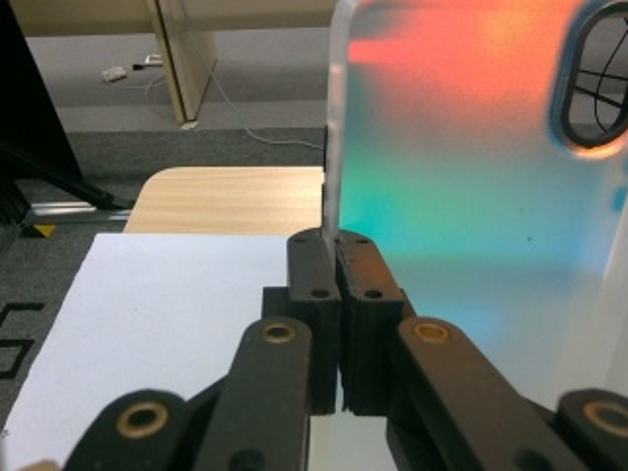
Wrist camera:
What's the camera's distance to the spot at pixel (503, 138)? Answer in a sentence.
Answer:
From the viewpoint of this photo, the spot at pixel (503, 138) is 9 centimetres away.
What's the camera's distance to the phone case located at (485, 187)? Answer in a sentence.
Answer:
From the viewpoint of this photo, the phone case located at (485, 187) is 9 centimetres away.
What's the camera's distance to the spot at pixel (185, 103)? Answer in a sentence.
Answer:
From the viewpoint of this photo, the spot at pixel (185, 103) is 159 centimetres away.
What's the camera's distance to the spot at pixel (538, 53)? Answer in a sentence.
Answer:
From the viewpoint of this photo, the spot at pixel (538, 53) is 9 centimetres away.
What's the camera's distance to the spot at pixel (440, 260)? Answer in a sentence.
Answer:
From the viewpoint of this photo, the spot at pixel (440, 260) is 10 centimetres away.
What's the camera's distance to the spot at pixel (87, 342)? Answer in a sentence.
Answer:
From the viewpoint of this photo, the spot at pixel (87, 342) is 21 centimetres away.
